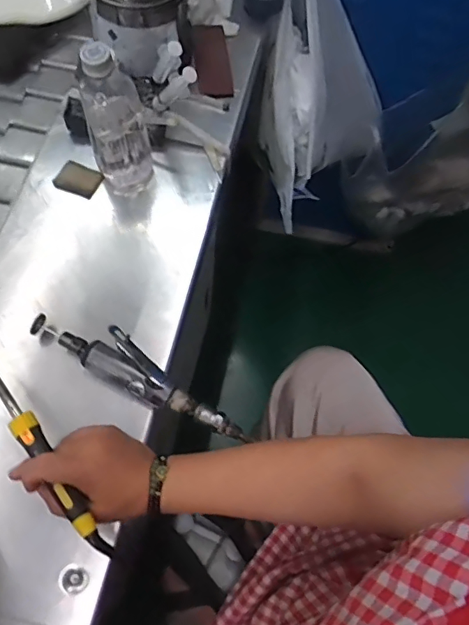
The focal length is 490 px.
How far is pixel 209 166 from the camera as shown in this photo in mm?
668

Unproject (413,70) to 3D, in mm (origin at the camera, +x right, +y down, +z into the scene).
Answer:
(407, -549, 1115)

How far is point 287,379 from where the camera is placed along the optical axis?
64.8 cm

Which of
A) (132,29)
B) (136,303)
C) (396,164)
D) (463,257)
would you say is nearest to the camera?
(136,303)

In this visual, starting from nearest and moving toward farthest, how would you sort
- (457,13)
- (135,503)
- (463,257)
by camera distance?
(135,503) < (457,13) < (463,257)

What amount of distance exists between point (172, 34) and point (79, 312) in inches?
15.74

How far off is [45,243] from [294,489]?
1.354ft

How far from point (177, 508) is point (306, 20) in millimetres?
763

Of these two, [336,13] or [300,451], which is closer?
[300,451]

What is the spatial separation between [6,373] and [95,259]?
6.55 inches

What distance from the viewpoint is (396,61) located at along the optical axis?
115.2cm

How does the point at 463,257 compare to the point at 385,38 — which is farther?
the point at 463,257

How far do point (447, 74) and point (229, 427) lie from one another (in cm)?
94.1

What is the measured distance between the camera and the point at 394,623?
0.276 m

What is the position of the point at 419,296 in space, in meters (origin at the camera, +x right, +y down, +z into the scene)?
(0.590, -0.052, 1.564)

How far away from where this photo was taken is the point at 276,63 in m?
0.842

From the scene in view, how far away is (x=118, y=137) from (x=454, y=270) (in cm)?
114.0

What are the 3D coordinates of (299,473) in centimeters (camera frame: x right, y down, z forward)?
(5.5, 13.6, 41.6)

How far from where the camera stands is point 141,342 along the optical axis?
55.6cm

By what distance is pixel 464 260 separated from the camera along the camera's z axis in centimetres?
136.3

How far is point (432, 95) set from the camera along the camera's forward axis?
1.057m

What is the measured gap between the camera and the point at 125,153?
592 mm

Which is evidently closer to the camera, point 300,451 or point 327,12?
point 300,451
